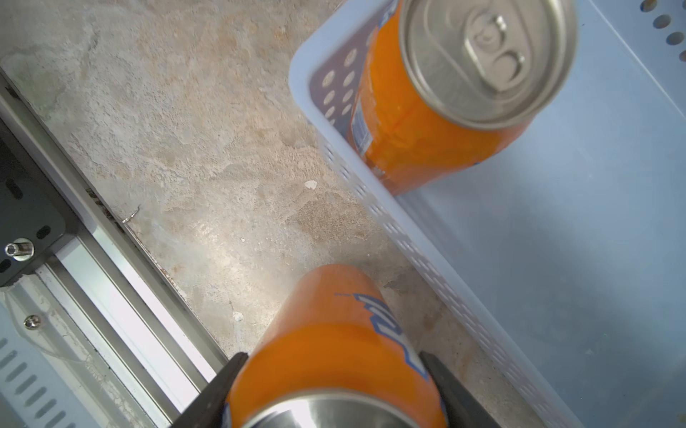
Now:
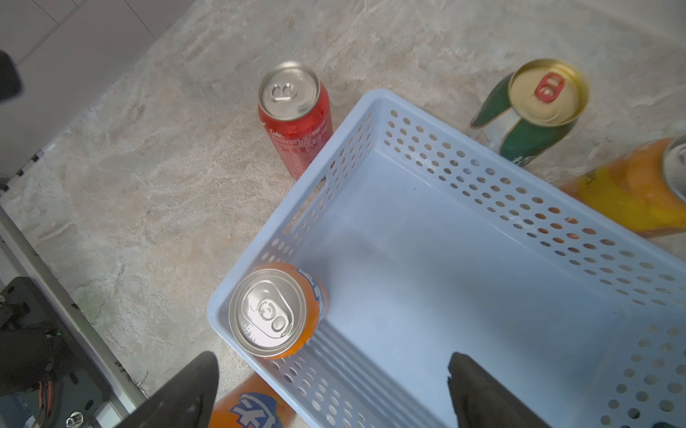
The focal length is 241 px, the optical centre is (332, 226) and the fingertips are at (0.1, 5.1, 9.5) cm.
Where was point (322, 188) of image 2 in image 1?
out of view
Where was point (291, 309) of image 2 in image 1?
[536, 43]
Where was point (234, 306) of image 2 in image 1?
[404, 10]
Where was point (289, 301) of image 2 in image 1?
[534, 29]
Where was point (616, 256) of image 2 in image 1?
out of view
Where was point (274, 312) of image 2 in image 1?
[501, 38]
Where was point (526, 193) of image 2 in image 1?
out of view
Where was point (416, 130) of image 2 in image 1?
out of view
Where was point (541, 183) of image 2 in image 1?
out of view
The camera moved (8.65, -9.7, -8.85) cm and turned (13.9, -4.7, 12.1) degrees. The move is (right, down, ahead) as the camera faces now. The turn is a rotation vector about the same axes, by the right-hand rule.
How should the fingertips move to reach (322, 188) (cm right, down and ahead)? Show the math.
Match in image 1: out of view, so can't triangulate
Estimated depth: about 25.5 cm
Right of the camera: about -1.1 cm
Down from the camera: about -3.7 cm
Offset = (right, down, depth) - fingertips = (-1.1, -3.7, 25.5) - (0.1, 5.1, 9.5) = (-1.2, -8.8, 16.0) cm
Would closing now pinch that exact spot? no
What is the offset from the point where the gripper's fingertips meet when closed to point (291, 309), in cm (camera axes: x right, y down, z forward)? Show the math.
Match in image 1: (536, 43)
Lens distortion: small
Without the rotation = (536, 43) rotated by (-13.9, 4.7, -12.1) degrees = (502, 79)
Parallax in y = 79 - 309 = -230 px
Pixels from centre = 79 - 226 = -147 px
Depth = (focal length * move down - pixels from centre * move ahead) / parallax = (241 * (-9.7) - (-147) * (-8.85)) / (-230) = (-2337.7 - 1300.95) / (-230) = -3638.65 / (-230) = 15.8 cm
Right of the camera: about -2.7 cm
Down from the camera: about 5.0 cm
Offset = (right, down, depth) - fingertips = (-2.7, 5.0, 15.8) - (0.1, 5.1, 9.5) = (-2.8, -0.1, 6.3) cm
Would closing now pinch that exact spot? no
